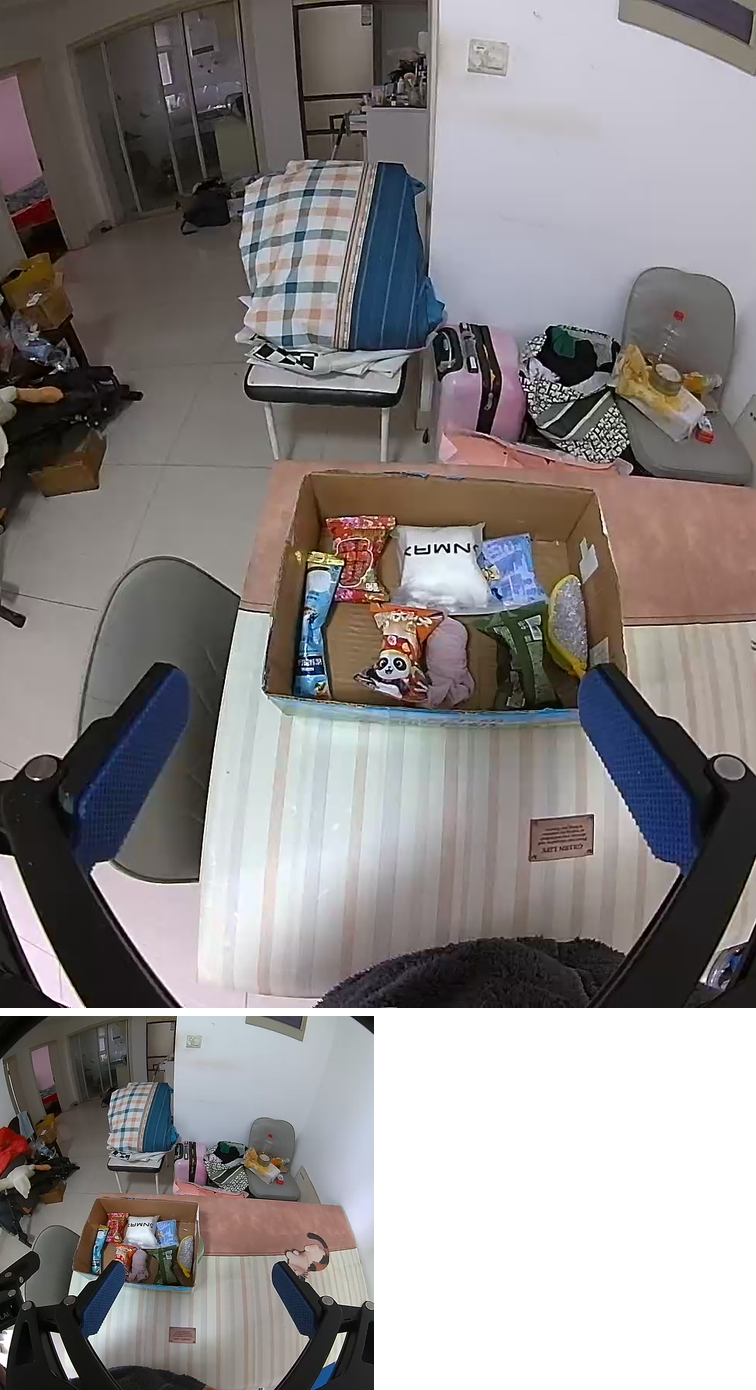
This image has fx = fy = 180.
How distant is pixel (285, 1280) from the table at (228, 1303)?
Roughly 41.5 centimeters
How distant is the white pillow pack at (141, 1232) from pixel (84, 1138)?
Roughly 240.4 centimeters
How distant is the pink cloth at (138, 1265) from the pink runner at (271, 1226)?
Roughly 45.9 centimeters
How distant is pixel (75, 1129) from the open cardboard box at (83, 1237)?
Roughly 286.4 centimeters
How distant is pixel (69, 1289) from pixel (65, 1194)?
Roughly 145.9 centimeters
How distant is pixel (152, 1348) from pixel (187, 1087)?
Roughly 127.1 centimeters
Is it more than 85 centimeters from the camera to the pink runner at (271, 1226)?
No
Range to the open cardboard box at (83, 1237)?
Roughly 43.5 centimeters
